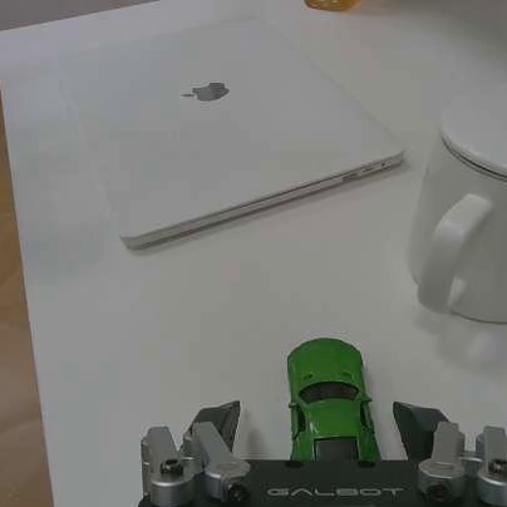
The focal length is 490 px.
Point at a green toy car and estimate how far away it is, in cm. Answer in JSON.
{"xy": [331, 421], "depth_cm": 21.0}
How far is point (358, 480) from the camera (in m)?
0.131
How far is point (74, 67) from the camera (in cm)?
47.9
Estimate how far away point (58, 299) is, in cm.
29.4
